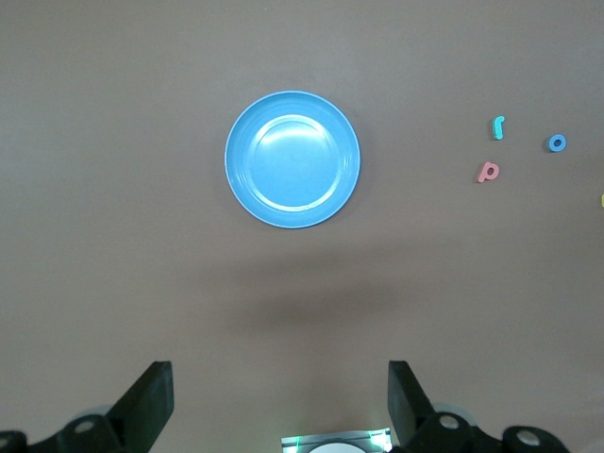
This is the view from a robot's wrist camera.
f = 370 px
**What's the z-distance of the surface at [590, 145] from the camera (centimeters)? Tell me briefly.**
Roughly 54.9 centimeters from the viewpoint.

**depth from camera for the surface at [100, 257]
Answer in centimeters. Tell me briefly.**
Its depth is about 59.2 centimeters.

**camera to the surface at [559, 152] distance pls
Answer in centimeters. Tell me briefly.**
Roughly 55.1 centimeters.

**Not the pixel distance, the real one: how far is the surface at [559, 152] from the surface at [159, 150] (centimeters)? Tell me briefly.**
Straight line: 60.9 centimeters.

**The surface at [95, 235] and the surface at [41, 157]: distance (centimeters)? Tell me briefly.**
It's about 14.3 centimeters.

